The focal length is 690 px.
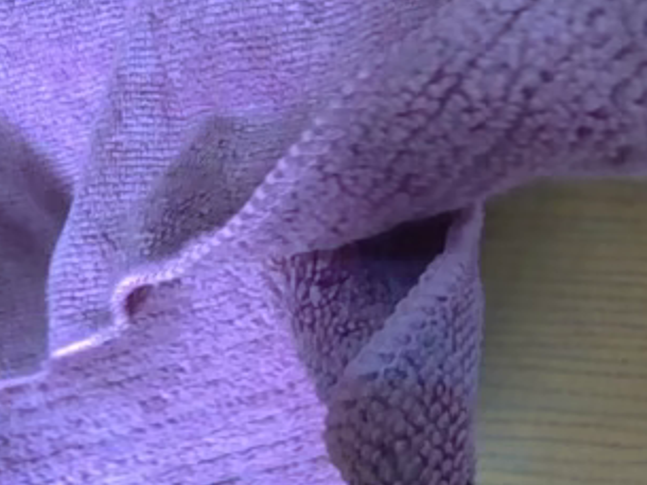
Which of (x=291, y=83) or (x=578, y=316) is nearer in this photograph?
(x=291, y=83)

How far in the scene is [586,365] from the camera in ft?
0.622

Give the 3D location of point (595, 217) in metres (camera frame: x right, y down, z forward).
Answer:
(0.076, -0.007, 0.185)

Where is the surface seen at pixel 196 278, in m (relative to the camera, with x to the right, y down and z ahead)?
(-0.032, 0.009, 0.181)

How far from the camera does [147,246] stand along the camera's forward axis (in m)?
0.171

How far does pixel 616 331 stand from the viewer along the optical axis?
0.188m

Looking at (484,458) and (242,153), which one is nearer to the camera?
(242,153)

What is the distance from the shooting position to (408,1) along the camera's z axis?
0.155 m

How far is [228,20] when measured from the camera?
0.171 m

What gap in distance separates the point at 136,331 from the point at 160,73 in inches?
2.61

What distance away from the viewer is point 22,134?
19.4cm

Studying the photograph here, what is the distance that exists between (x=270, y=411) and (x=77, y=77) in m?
0.100

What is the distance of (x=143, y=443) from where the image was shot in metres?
0.191

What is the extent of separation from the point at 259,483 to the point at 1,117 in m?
0.119

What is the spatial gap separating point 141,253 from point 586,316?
12.1 centimetres

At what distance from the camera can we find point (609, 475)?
7.58 inches

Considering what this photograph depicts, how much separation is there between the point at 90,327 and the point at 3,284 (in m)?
0.032

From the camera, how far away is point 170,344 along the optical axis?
0.186 m

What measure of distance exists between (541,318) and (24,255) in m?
0.143

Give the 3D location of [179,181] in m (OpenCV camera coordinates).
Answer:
(-0.034, -0.015, 0.173)
